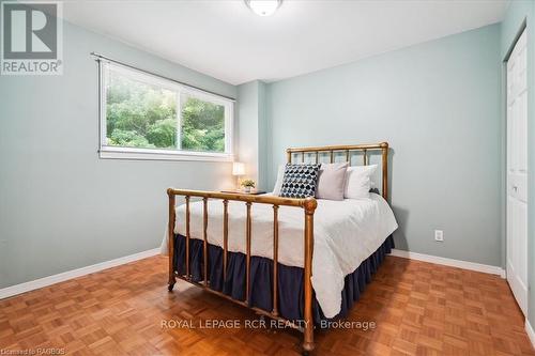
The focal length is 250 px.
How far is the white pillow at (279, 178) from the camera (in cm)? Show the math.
Edges: (282, 164), (275, 195)
Actual size ≈ 38.4 cm
Size in pixels = sqrt((282 - 275)^2 + (195 - 164)^2) = 32 px
Depth = focal length * actual size / size in pixels = 250 * 38.4 / 32 = 300.0 cm
